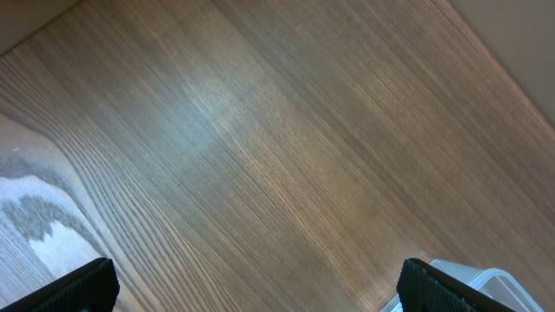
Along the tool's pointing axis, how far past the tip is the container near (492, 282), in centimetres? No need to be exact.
~16 centimetres.
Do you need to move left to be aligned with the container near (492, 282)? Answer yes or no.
No.
